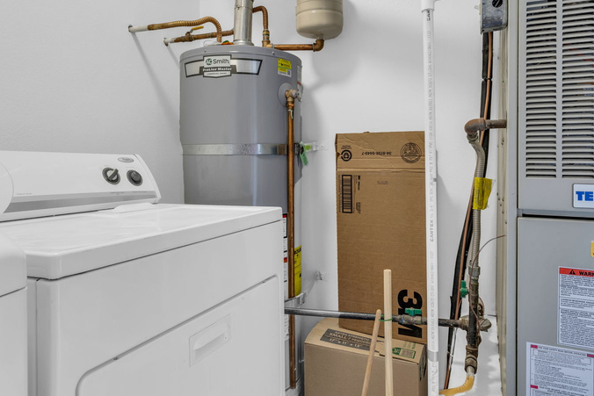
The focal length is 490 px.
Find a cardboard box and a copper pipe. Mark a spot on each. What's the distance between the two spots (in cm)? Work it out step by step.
Cardboard box: at (381, 226), depth ≈ 177.4 cm
Copper pipe: at (291, 232), depth ≈ 179.9 cm
Difference across the image ≈ 33.1 cm
Depth difference = 179.9 - 177.4 = 2.5 cm
Distance = sqrt(difference across the image^2 + depth difference^2) = sqrt(33.1^2 + 2.5^2) = 33.2 cm
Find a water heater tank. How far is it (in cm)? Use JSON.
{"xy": [243, 147], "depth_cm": 168.2}
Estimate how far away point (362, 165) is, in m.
1.810
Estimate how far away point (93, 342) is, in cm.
80.6
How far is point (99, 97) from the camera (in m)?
1.753
